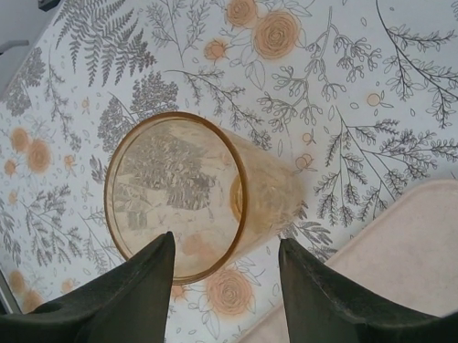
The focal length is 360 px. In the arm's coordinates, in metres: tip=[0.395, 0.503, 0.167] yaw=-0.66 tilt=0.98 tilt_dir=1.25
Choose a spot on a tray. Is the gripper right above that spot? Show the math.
Tray: pixel (448, 254)
Where the gripper would land: (240, 240)
Offset right in the image: about 0.093 m
Offset up in the image: about -0.015 m
Image right, in the arm's axes = (cos(yaw), sin(yaw)) = (cos(-0.66), sin(-0.66)) = (0.790, -0.613)
Image up, in the arm's axes = (-sin(yaw), cos(yaw)) = (0.613, 0.790)
Move = offset right * image right + offset up * image up = 0.093 * (0.790, -0.613) + (-0.015) * (0.613, 0.790) = (0.064, -0.069) m
Goal = tip + move = (0.395, 0.503) + (0.064, -0.069) = (0.459, 0.434) m
Distance to move = sqrt(0.064^2 + (-0.069)^2) = 0.094 m
Lined up (within 0.02 m)? 0.094 >= 0.02, so no
